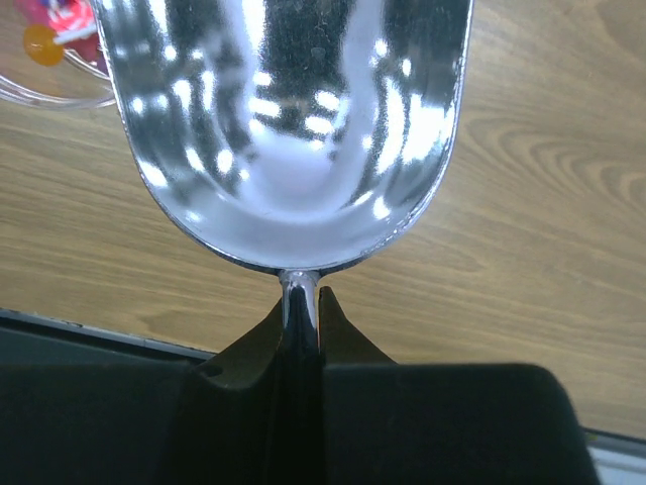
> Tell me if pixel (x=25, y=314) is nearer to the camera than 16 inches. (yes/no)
Yes
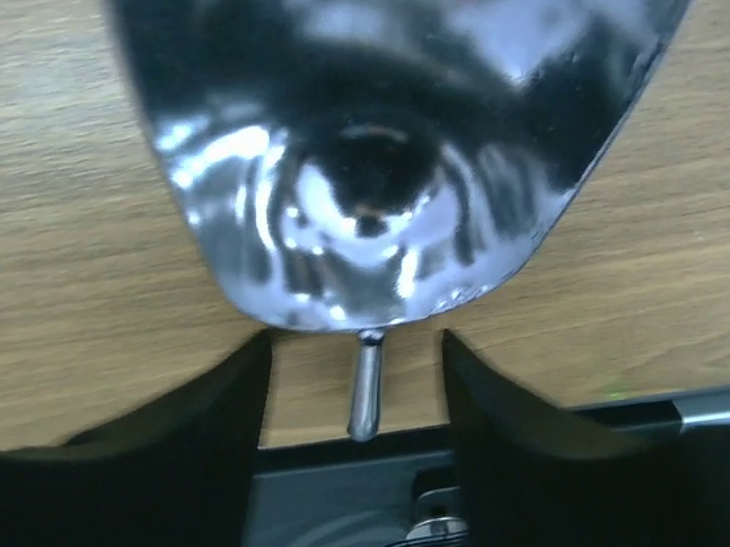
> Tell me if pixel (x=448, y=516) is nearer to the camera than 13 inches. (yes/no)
Yes
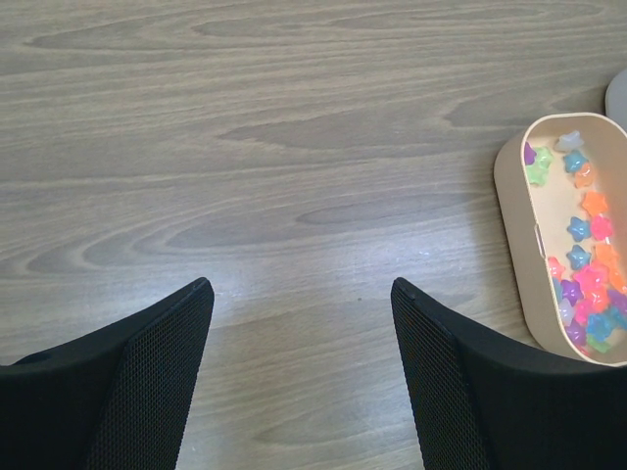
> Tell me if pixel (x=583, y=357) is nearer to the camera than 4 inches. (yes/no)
No
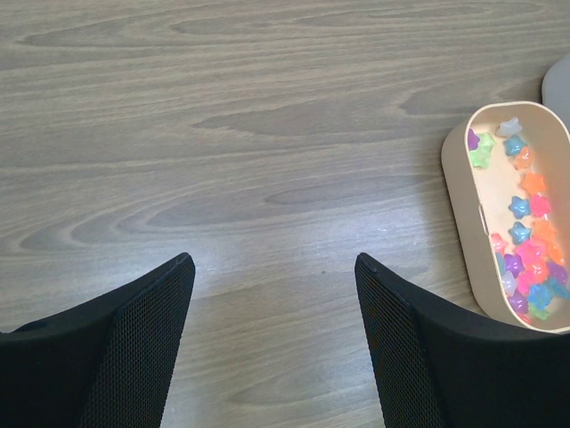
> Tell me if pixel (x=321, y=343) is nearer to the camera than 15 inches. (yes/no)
Yes
